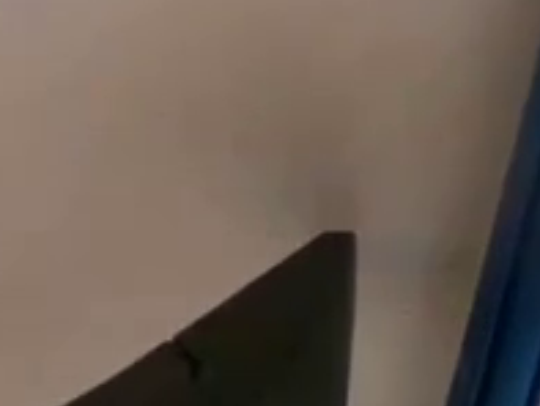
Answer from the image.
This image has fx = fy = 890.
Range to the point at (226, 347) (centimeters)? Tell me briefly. The point at (226, 347) is at a depth of 8 cm.
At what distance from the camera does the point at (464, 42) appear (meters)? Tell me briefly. The estimated depth of the point at (464, 42) from the camera is 0.10 m.
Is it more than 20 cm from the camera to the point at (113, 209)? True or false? false
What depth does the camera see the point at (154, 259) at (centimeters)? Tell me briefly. Measured from the camera, the point at (154, 259) is 12 cm away.
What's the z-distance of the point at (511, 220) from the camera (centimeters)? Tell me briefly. The point at (511, 220) lies at roughly 10 cm from the camera.
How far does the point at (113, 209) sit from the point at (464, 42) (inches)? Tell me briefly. The estimated distance from the point at (113, 209) to the point at (464, 42) is 2 in.
